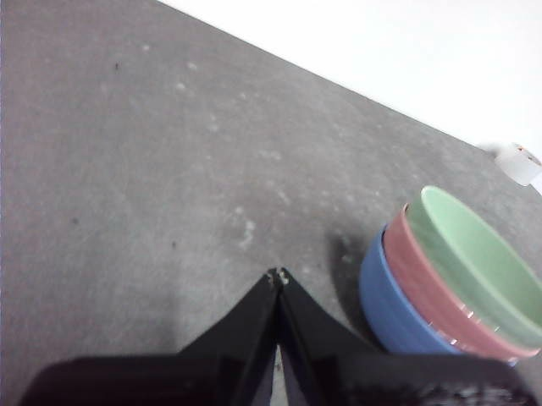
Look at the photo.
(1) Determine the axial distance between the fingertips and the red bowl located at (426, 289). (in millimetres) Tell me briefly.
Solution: 134 millimeters more.
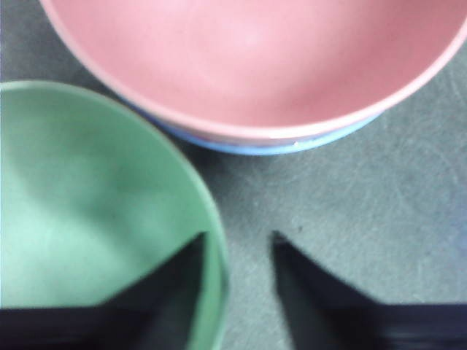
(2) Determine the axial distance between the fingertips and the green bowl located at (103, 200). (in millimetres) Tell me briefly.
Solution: 71 millimeters more.
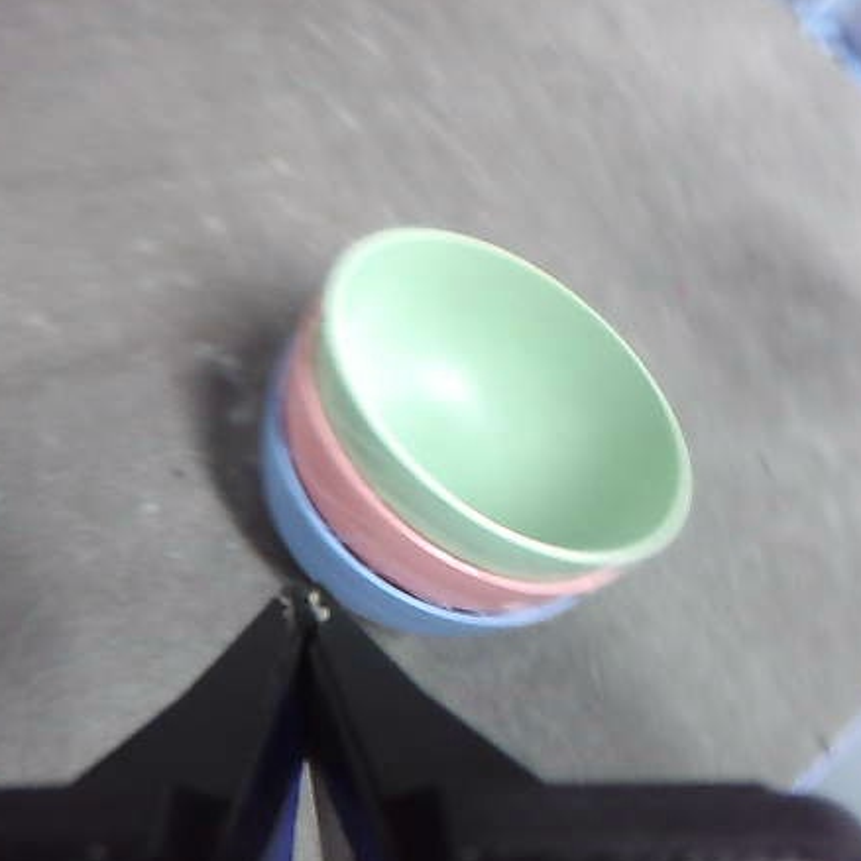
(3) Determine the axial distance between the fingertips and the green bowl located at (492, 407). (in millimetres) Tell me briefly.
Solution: 283 millimeters more.
